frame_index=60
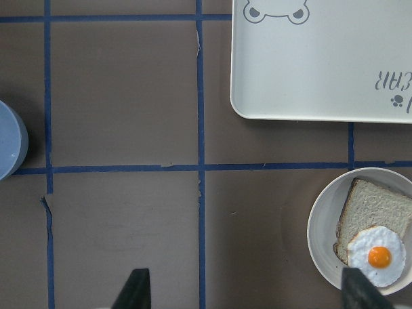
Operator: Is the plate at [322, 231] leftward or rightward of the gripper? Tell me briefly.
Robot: I'm going with right.
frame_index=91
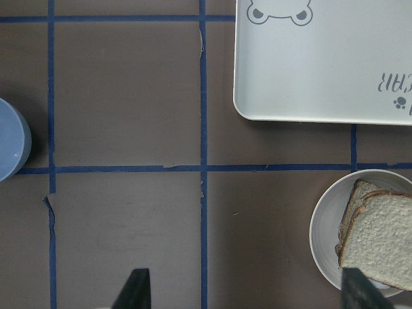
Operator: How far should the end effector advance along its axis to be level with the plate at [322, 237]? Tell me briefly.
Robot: The plate at [322, 237] is 32.7 cm ahead.
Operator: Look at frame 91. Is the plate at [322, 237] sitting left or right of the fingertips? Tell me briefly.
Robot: Easy: right.
